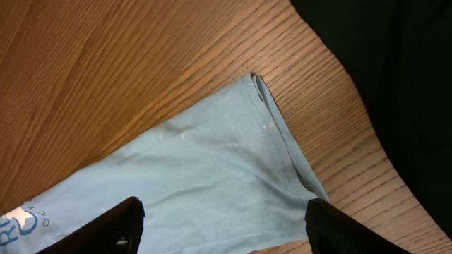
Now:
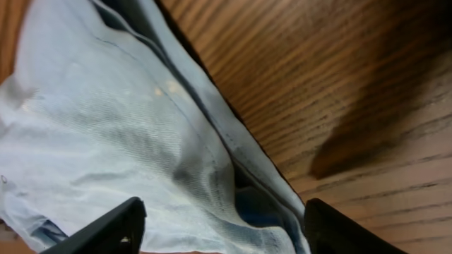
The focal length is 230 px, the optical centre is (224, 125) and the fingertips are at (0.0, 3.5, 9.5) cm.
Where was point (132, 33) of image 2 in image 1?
[264, 102]
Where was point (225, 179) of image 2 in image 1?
[290, 170]
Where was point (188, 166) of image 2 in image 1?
[269, 165]
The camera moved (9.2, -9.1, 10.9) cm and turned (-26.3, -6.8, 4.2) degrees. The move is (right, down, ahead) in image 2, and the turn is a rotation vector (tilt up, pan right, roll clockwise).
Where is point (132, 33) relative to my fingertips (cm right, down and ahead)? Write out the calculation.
In image 1: (264, 102)
Lens distortion: small
Without the rotation = (264, 102) rotated by (26.3, 6.8, -4.2) degrees = (297, -27)
Shift in x = 297 - 132 = 165 px
Pixels from centre = 297 - 224 = 73 px
Depth = (focal length · move right - pixels from centre · move ahead) / shift = (230 · 9.2 - 73 · 10.9) / 165 = (2116 - 795.7) / 165 = 1320.3 / 165 = 8.0 cm
Right of the camera = (x - centre x) · depth / focal length = (132 - 224) · 8.0 / 230 = -3.2 cm
Down from the camera = (y - centre y) · depth / focal length = (33 - 125) · 8.0 / 230 = -3.2 cm
From the fingertips = (right, down, depth) - fingertips = (-3.2, -3.2, 8.0) - (0.0, 3.5, 9.5) = (-3.2, -6.7, -1.5) cm
Would closing now pinch that exact spot? no
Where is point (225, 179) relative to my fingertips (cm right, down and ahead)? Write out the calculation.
In image 1: (290, 170)
Lens distortion: small
Without the rotation = (290, 170) rotated by (26.3, 6.8, -4.2) degrees = (322, 55)
Shift in y = 55 - 179 = -124 px
Pixels from centre = 55 - 125 = -70 px
Depth = (focal length · move down - pixels from centre · move ahead) / shift = (230 · (-9.1) - (-70) · 10.9) / (-124) = (-2093 - (-763)) / (-124) = -1330 / (-124) = 10.7 cm
Right of the camera = (x - centre x) · depth / focal length = (225 - 224) · 10.7 / 230 = 0.0 cm
Down from the camera = (y - centre y) · depth / focal length = (179 - 125) · 10.7 / 230 = 2.5 cm
From the fingertips = (right, down, depth) - fingertips = (0.0, 2.5, 10.7) - (0.0, 3.5, 9.5) = (0.0, -1.0, 1.2) cm
Would closing now pinch that exact spot? no
